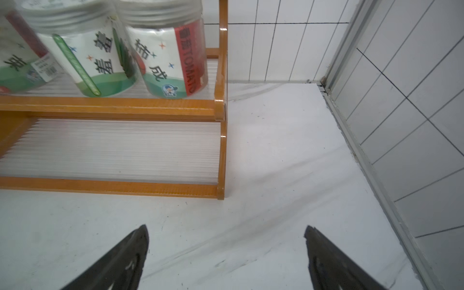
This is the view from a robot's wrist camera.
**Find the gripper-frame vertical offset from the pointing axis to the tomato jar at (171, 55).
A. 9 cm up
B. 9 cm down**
A

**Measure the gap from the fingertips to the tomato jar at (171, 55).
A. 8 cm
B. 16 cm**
B

